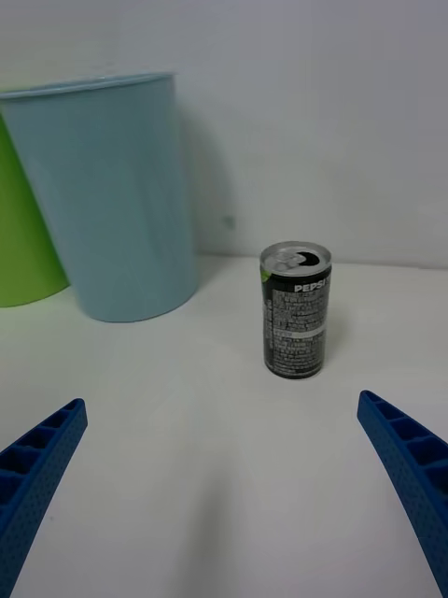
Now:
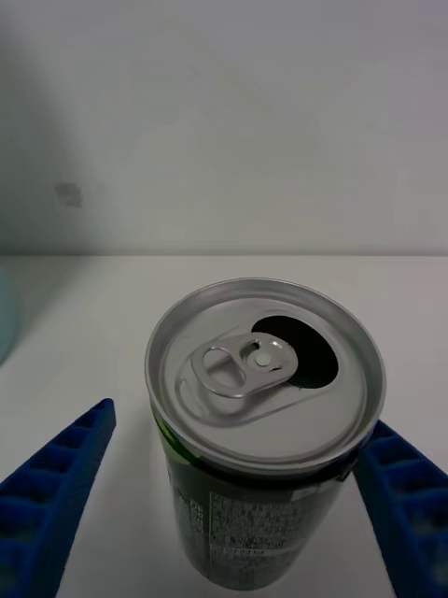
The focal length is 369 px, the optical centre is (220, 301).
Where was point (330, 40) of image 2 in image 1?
[379, 146]
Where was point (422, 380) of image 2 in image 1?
[419, 329]
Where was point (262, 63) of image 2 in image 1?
[342, 158]
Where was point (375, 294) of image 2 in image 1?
[410, 289]
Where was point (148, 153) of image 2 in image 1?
[279, 202]
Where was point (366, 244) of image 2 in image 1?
[415, 261]
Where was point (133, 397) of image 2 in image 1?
[256, 316]
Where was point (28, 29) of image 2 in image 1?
[231, 148]
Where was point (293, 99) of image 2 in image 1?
[359, 175]
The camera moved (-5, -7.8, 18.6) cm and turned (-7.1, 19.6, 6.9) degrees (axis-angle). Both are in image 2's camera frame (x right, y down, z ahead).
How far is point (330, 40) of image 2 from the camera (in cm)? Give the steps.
Match in image 1: (379, 146)
Lens distortion: too large to triangulate
Depth ≈ 19.5 cm
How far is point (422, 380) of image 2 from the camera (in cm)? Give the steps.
Match in image 1: (419, 329)
Lens distortion: small
Without the rotation = (419, 329) rotated by (7.1, -19.6, -6.9) degrees = (276, 268)
Disparity in x = 276 - 422 = -146 px
Pixels from centre = 276 - 220 = 56 px
Depth = (focal length · move right - pixels from centre · move ahead) / disparity = (369 · (-5) - 56 · 18.6) / (-146) = (-1845 - 1041.6) / (-146) = -2886.6 / (-146) = 19.8 cm
